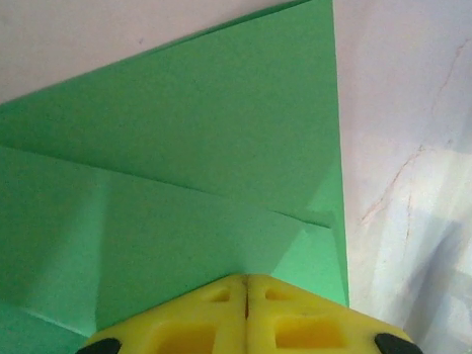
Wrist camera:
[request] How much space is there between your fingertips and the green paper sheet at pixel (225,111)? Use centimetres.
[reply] roughly 4.5 cm
